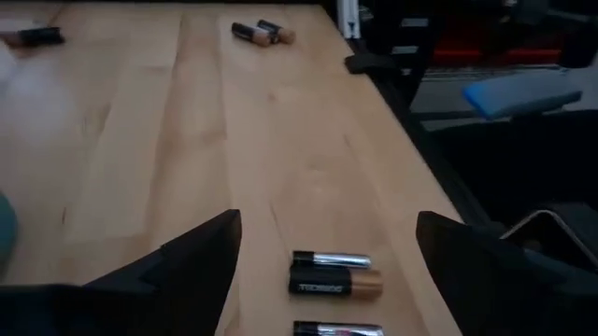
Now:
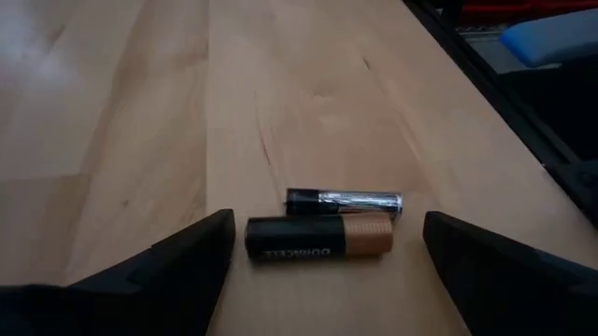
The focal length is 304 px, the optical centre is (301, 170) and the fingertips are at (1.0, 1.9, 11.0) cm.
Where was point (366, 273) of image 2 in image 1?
[365, 309]
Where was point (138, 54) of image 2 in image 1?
[173, 130]
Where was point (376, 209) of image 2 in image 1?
[355, 265]
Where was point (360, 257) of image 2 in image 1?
[360, 298]
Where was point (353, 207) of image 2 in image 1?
[340, 264]
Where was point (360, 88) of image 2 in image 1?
[342, 163]
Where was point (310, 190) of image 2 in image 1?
[309, 252]
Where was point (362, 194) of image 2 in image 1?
[344, 256]
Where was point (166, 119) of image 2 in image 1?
[200, 188]
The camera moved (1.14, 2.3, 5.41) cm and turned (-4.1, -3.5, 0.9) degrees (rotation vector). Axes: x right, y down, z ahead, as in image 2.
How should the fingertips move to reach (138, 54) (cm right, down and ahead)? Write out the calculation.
In image 1: (173, 130)
Lens distortion: small
With the camera's turn undone = (173, 130) rotated by (4.1, 3.5, -0.9) degrees = (192, 111)
Shift in y = 111 − 54 = 57 px
Pixels from centre = 111 − 170 = -59 px
Depth = (focal length × move down − pixels from centre × move ahead) / shift = (304 × 2.3 − (-59) × 5.41) / 57 = (699.2 − (-319.19)) / 57 = 1018.39 / 57 = 17.9 cm
Right of the camera = (x − centre x) × depth / focal length = (138 − 301) × 17.9 / 304 = -9.6 cm
Down from the camera = (y − centre y) × depth / focal length = (54 − 170) × 17.9 / 304 = -6.8 cm
From the fingertips = (right, down, depth) − fingertips = (-9.6, -6.8, 17.9) − (1.0, 1.9, 11.0) = (-10.6, -8.7, 6.9) cm
Would the fingertips close on that exact spot? no
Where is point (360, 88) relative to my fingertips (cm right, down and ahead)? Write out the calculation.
In image 1: (342, 163)
Lens distortion: small
With the camera's turn undone = (342, 163) rotated by (4.1, 3.5, -0.9) degrees = (361, 140)
Shift in y = 140 − 88 = 52 px
Pixels from centre = 140 − 170 = -30 px
Depth = (focal length × move down − pixels from centre × move ahead) / shift = (304 × 2.3 − (-30) × 5.41) / 52 = (699.2 − (-162.3)) / 52 = 861.5 / 52 = 16.6 cm
Right of the camera = (x − centre x) × depth / focal length = (360 − 301) × 16.6 / 304 = 3.2 cm
Down from the camera = (y − centre y) × depth / focal length = (88 − 170) × 16.6 / 304 = -4.5 cm
From the fingertips = (right, down, depth) − fingertips = (3.2, -4.5, 16.6) − (1.0, 1.9, 11.0) = (2.2, -6.4, 5.6) cm
Would the fingertips close on that exact spot? no
